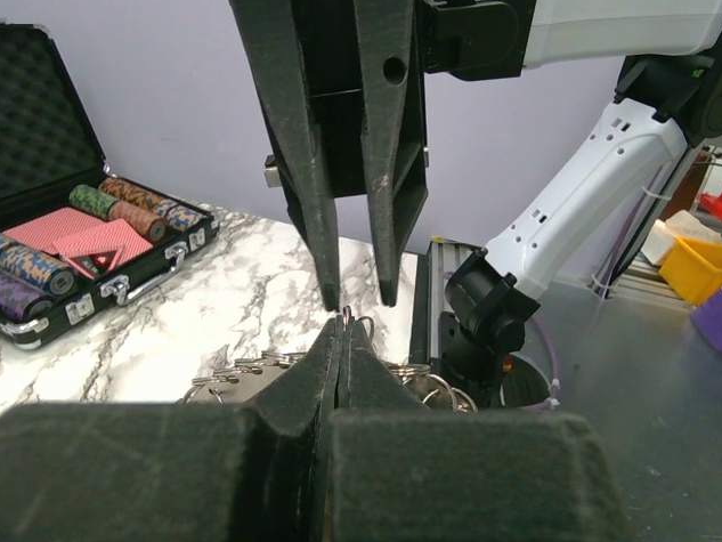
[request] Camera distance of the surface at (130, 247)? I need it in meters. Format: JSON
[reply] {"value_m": 0.566}
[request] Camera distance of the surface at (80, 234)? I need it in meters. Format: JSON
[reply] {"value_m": 0.563}
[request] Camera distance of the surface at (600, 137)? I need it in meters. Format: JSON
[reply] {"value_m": 0.405}
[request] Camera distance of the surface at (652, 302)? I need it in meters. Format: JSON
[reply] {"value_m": 0.760}
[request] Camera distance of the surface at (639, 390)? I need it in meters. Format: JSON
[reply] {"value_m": 0.568}
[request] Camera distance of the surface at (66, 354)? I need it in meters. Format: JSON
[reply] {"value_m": 0.450}
